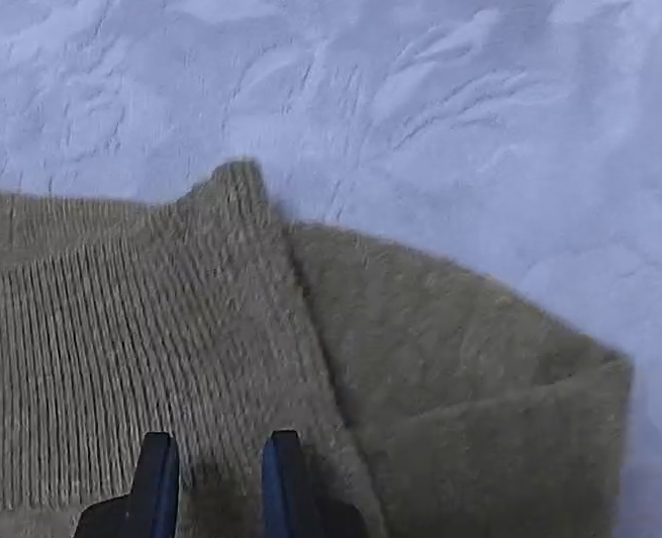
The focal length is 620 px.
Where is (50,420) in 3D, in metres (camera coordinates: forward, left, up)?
(0.145, 0.071, -0.039)

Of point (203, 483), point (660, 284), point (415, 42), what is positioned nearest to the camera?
point (203, 483)

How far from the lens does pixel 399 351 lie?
0.15 meters

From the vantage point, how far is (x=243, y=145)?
0.591ft

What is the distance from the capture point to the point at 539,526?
0.424 feet

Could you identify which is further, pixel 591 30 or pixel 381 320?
pixel 591 30

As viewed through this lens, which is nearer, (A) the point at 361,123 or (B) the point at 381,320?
(B) the point at 381,320

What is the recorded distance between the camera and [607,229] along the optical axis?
0.16 metres

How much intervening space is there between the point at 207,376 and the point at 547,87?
0.13m

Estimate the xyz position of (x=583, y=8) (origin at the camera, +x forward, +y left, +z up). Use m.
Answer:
(0.181, -0.086, 0.084)

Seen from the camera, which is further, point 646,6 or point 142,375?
point 646,6

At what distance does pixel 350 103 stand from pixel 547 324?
85 mm

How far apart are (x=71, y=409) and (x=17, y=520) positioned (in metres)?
0.03

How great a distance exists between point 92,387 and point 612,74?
0.18 m

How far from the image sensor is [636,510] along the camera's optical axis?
138 millimetres

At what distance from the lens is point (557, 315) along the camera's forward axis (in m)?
0.16

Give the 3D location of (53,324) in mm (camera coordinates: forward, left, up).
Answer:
(155, 74, -15)

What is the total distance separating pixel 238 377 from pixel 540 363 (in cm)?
7.2

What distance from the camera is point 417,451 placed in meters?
0.14

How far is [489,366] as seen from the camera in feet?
0.47

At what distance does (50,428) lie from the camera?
0.14 metres

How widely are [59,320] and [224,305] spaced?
0.05m

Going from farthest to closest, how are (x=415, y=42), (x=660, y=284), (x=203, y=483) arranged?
1. (x=415, y=42)
2. (x=660, y=284)
3. (x=203, y=483)
